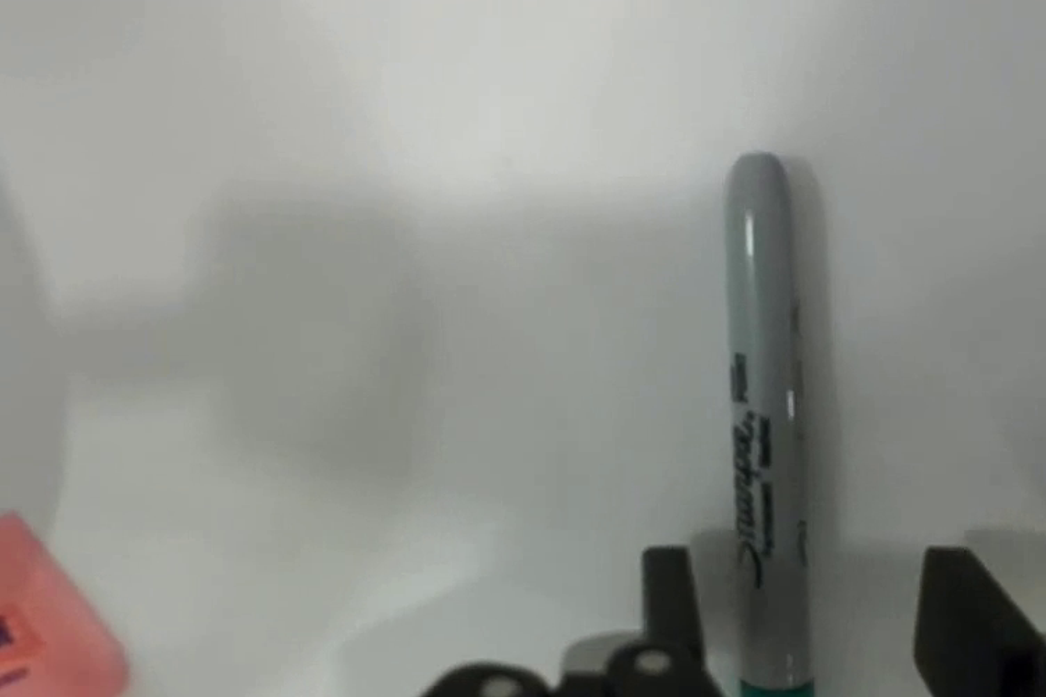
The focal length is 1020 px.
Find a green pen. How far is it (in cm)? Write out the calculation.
Pixel: (757, 206)
Edges: (734, 472), (804, 470)
Apparent span = sqrt((804 - 734)^2 + (472 - 470)^2) = 70 px
Actual span ≈ 1.2 cm
Distance from the camera = focal length * actual span / apparent span = 1020 * 1.2 / 70 = 17.5 cm
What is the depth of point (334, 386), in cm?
17.2
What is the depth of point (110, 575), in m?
0.177
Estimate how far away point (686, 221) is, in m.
0.168
